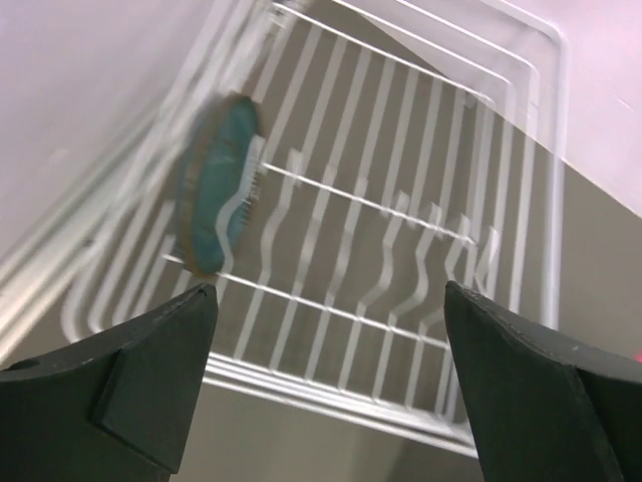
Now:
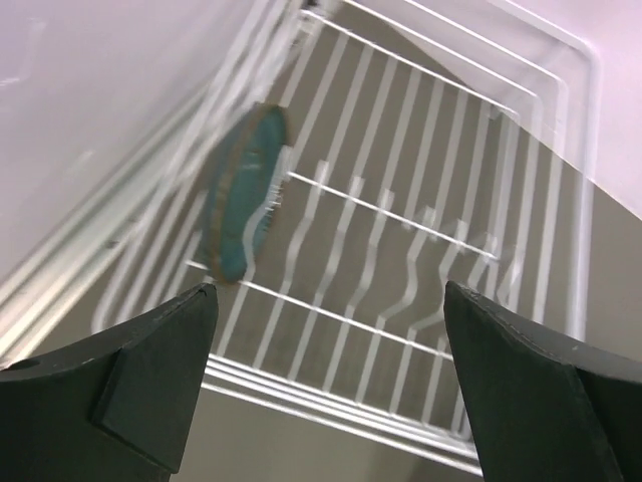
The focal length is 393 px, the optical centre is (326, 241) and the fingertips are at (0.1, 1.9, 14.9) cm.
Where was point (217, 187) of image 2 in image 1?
[184, 177]
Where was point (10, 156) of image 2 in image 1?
out of view
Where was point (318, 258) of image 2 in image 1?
[293, 247]
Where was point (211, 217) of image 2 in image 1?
[182, 208]
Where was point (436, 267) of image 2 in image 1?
[413, 252]
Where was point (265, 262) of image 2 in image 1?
[244, 254]
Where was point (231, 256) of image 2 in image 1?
[207, 249]
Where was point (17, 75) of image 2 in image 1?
out of view
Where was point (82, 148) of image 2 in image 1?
[55, 146]
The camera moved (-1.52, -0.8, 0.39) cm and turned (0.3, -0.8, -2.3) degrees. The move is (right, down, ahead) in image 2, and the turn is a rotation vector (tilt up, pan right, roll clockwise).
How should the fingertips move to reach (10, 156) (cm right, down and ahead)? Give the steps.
In image 1: out of view, so can't triangulate
Depth ≈ 24.6 cm
Right of the camera ≈ -20.0 cm
Down from the camera ≈ -5.4 cm
Offset = (right, down, depth) - fingertips = (-20.0, -5.4, 24.6) - (0.1, 1.9, 14.9) = (-20.1, -7.3, 9.7) cm
If I closed now, would that point be between the fingertips? no
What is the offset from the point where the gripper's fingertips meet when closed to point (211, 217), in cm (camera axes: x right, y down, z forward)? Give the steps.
In image 1: (182, 208)
Lens distortion: small
Without the rotation = (182, 208) rotated by (-0.3, 0.8, 2.3) degrees = (190, 205)
Disparity in x = 190 - 211 = -21 px
Pixels from centre = 190 - 326 = -136 px
Depth = (focal length · move right - pixels from centre · move ahead) / disparity = (393 · (-1.52) - (-136) · 0.39) / (-21) = (-597.36 - (-53.04)) / (-21) = -544.32 / (-21) = 25.9 cm
Right of the camera = (x - centre x) · depth / focal length = (211 - 326) · 25.9 / 393 = -7.6 cm
Down from the camera = (y - centre y) · depth / focal length = (217 - 241) · 25.9 / 393 = -1.6 cm
Offset = (right, down, depth) - fingertips = (-7.6, -1.6, 25.9) - (0.1, 1.9, 14.9) = (-7.7, -3.5, 11.0) cm
If I closed now, would that point be between the fingertips? no
